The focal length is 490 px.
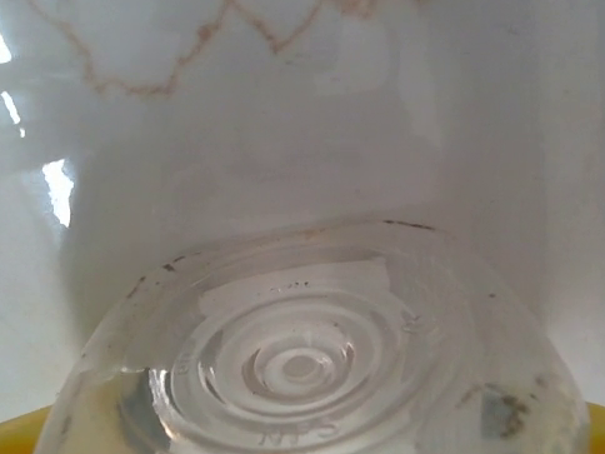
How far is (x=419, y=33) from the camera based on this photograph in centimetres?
7.8

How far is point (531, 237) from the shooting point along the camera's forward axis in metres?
0.10

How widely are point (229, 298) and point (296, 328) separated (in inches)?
0.50

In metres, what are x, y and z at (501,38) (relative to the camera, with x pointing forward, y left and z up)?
(0.079, -0.033, 0.031)

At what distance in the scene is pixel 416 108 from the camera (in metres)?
0.08

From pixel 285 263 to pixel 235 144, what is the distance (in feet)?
0.07

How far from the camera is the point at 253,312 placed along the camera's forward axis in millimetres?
84

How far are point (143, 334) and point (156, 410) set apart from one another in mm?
13

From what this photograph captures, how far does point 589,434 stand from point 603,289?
0.146 ft

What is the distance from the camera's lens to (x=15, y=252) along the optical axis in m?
0.09

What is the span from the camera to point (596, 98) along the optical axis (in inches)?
3.34

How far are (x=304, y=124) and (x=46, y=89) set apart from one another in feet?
0.13

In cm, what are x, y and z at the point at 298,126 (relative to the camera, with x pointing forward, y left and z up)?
(8.2, 0.1, 1.7)

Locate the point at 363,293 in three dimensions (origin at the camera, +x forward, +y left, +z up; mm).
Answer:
(85, -11, -11)

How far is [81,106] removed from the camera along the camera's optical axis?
0.08 m

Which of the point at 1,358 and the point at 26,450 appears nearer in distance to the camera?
the point at 26,450

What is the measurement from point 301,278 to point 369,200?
1.8 cm

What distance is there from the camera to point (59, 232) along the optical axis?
0.09 meters

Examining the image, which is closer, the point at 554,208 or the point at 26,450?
the point at 26,450

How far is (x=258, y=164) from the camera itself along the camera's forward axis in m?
0.08
